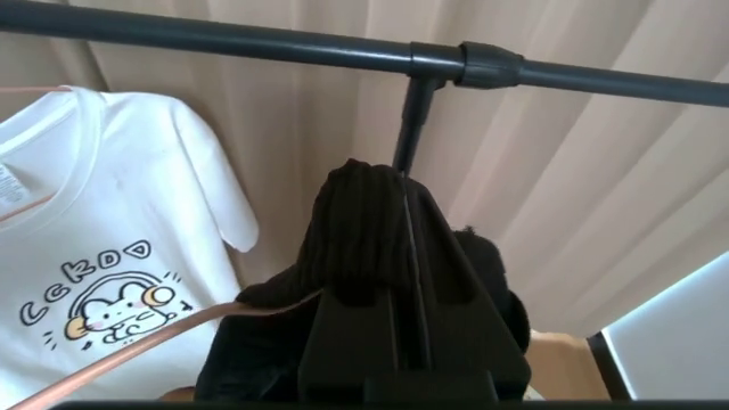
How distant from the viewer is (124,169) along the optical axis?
49.5cm

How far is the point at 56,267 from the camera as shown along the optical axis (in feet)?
1.584

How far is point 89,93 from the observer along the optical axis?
0.421 metres

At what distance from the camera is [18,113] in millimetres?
379
